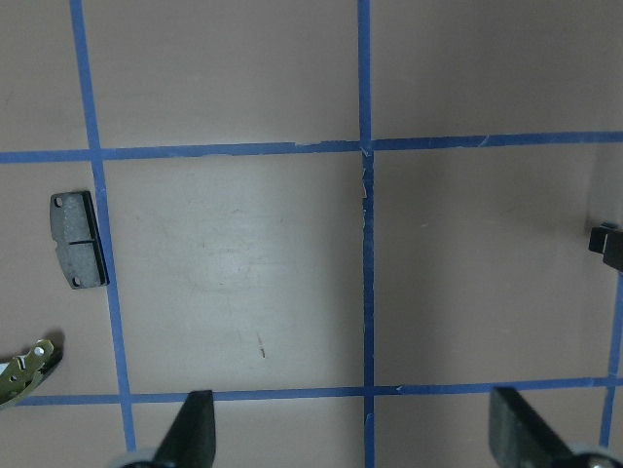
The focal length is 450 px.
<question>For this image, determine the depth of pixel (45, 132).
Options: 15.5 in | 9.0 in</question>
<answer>15.5 in</answer>
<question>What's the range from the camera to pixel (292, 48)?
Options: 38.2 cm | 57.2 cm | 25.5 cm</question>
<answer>38.2 cm</answer>
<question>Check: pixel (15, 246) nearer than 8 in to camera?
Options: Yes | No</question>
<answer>No</answer>
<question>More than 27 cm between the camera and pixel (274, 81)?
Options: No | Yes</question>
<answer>Yes</answer>
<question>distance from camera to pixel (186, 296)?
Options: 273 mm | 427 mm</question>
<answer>427 mm</answer>
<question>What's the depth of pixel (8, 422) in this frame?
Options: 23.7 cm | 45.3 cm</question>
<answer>45.3 cm</answer>
